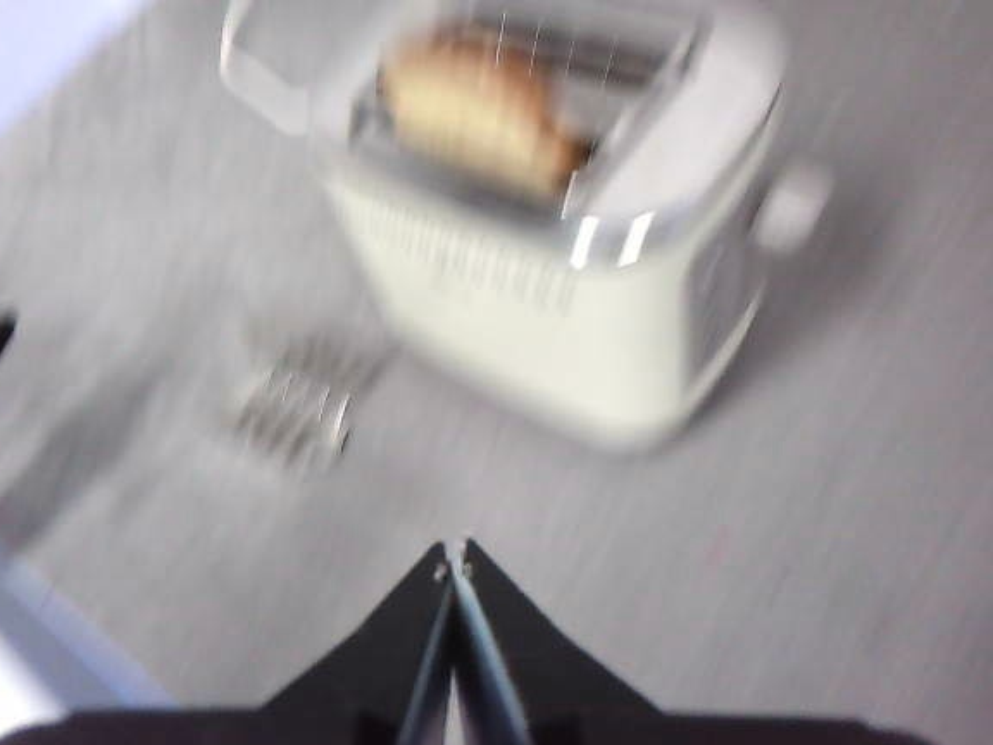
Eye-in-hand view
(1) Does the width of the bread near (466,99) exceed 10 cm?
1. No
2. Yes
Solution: 1
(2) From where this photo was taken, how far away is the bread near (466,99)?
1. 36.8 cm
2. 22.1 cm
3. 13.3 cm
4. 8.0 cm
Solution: 1
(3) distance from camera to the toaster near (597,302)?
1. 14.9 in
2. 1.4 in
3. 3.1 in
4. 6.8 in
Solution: 1
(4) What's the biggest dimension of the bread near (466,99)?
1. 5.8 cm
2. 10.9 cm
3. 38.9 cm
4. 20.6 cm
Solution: 2
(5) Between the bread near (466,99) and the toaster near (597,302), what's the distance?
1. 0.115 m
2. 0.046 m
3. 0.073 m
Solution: 1
